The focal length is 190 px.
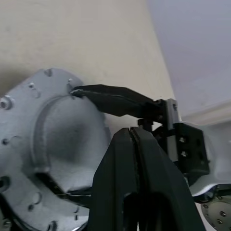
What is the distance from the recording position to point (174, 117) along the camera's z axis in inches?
6.01

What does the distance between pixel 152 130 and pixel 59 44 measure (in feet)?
0.413

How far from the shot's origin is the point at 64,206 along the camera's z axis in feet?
0.331

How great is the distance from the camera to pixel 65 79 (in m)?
0.124

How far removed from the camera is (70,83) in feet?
0.417

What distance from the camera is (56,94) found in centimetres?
11.4

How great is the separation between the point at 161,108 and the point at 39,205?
0.112 m

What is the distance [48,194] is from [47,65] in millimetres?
115

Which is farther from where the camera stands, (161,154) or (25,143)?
(25,143)

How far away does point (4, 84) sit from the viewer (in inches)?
5.20

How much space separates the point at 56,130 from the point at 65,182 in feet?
0.092

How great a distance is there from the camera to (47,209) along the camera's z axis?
0.095 metres

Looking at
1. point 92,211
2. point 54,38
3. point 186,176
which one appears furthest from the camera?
point 54,38

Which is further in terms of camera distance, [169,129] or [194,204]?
[169,129]

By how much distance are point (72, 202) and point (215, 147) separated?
0.375ft

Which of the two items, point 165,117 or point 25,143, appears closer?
point 25,143

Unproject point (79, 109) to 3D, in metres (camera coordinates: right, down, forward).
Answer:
(-0.024, -0.004, 0.125)

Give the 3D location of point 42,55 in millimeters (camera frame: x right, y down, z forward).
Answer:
(-65, -54, 167)

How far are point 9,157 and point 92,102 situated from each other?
7.1cm

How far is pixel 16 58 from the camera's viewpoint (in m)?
0.144

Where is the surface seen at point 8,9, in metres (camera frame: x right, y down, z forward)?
(-0.087, -0.087, 0.152)

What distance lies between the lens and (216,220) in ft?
0.771

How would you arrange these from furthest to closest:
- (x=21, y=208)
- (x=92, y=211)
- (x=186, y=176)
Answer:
(x=186, y=176) > (x=21, y=208) > (x=92, y=211)
